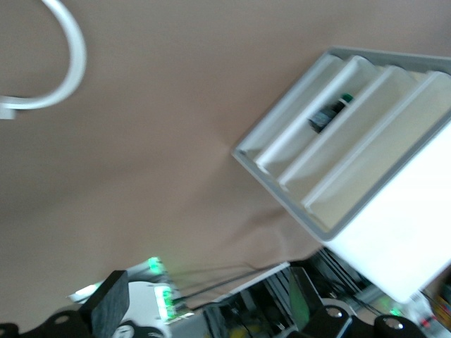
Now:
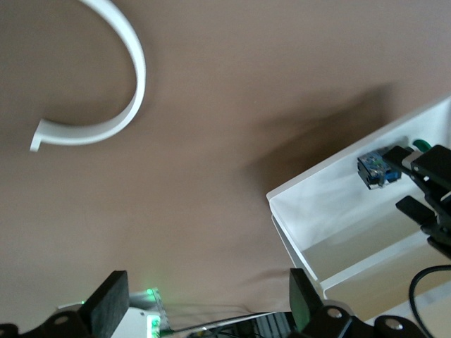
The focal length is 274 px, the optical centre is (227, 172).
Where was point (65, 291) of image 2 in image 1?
[72, 275]
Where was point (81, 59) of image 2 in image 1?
[23, 34]
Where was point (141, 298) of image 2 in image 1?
[145, 271]
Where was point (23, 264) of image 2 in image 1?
[26, 249]
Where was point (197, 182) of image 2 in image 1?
[155, 132]
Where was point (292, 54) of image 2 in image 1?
out of view
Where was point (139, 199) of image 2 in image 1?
[110, 159]
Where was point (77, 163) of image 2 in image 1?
[46, 133]
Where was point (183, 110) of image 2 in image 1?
[120, 64]
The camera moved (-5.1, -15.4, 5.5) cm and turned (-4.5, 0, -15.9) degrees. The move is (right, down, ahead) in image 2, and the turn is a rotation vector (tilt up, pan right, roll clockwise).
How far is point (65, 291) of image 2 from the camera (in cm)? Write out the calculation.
In image 1: (72, 275)
Lens distortion: small
Corrected for the turn = (72, 275) rotated by (4.5, 0, 15.9) degrees = (56, 206)
Disparity in y = 206 - 291 = -85 px
Pixels from centre = 206 - 172 = 34 px
Depth = (focal length · move down - pixels from centre · move ahead) / disparity = (274 · (-15.4) - 34 · 5.5) / (-85) = (-4219.6 - 187) / (-85) = -4406.6 / (-85) = 51.8 cm
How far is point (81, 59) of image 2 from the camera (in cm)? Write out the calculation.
In image 1: (23, 34)
Lens distortion: small
Corrected for the turn = (23, 34) rotated by (4.5, 0, 15.9) degrees = (63, -48)
Disparity in y = -48 - 59 = -107 px
Pixels from centre = -48 - 172 = -220 px
Depth = (focal length · move down - pixels from centre · move ahead) / disparity = (274 · (-15.4) - (-220) · 5.5) / (-107) = (-4219.6 - (-1210)) / (-107) = -3009.6 / (-107) = 28.1 cm
